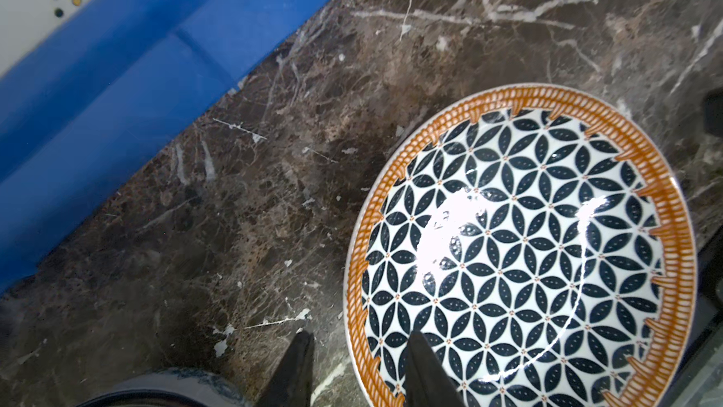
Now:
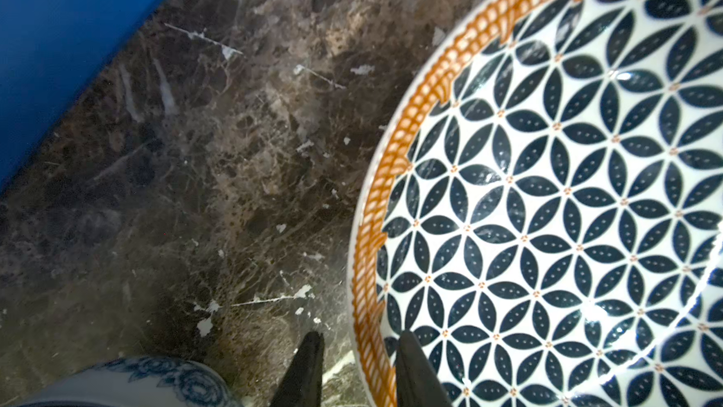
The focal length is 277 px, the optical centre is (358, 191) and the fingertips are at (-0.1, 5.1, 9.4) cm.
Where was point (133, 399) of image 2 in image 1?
[185, 389]
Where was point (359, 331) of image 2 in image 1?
[351, 329]
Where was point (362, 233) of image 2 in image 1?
[353, 259]
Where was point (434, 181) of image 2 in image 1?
[399, 226]
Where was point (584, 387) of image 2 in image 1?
[515, 380]
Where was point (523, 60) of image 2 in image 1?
[449, 152]
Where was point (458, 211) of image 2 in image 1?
[416, 247]
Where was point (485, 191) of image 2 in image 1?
[433, 233]
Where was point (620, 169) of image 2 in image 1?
[519, 217]
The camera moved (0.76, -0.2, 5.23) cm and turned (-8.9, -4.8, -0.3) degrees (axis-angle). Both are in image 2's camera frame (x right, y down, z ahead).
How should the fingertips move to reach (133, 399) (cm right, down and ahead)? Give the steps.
Match in image 1: (185, 389)
Lens distortion: small
Corrected for the turn = (185, 389) rotated by (8.9, 4.8, 0.3) degrees = (228, 323)
Shift in x = 228 - 133 = 95 px
Pixels from centre = 228 - 358 = -130 px
Depth = (focal length × move right - pixels from centre × move ahead) / shift = (277 × 0.76 - (-130) × 5.23) / 95 = (210.52 - (-679.9)) / 95 = 890.42 / 95 = 9.4 cm
Right of the camera ≈ -7.7 cm
Down from the camera ≈ 6.6 cm
Offset = (right, down, depth) - fingertips = (-7.7, 6.6, 9.4) - (-0.1, 5.1, 9.4) = (-7.6, 1.5, 0.0) cm
Between the fingers? no
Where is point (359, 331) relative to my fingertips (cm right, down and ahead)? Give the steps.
Match in image 1: (351, 329)
Lens distortion: small
Corrected for the turn = (351, 329) rotated by (8.9, 4.8, 0.3) degrees = (373, 279)
Shift in y = 279 - 331 = -52 px
Pixels from centre = 279 - 191 = 88 px
Depth = (focal length × move down - pixels from centre × move ahead) / shift = (277 × (-0.2) - 88 × 5.23) / (-52) = (-55.4 - 460.24) / (-52) = -515.64 / (-52) = 9.9 cm
Right of the camera ≈ 0.0 cm
Down from the camera ≈ 4.7 cm
Offset = (right, down, depth) - fingertips = (0.0, 4.7, 9.9) - (-0.1, 5.1, 9.4) = (0.1, -0.4, 0.5) cm
Between the fingers? maybe
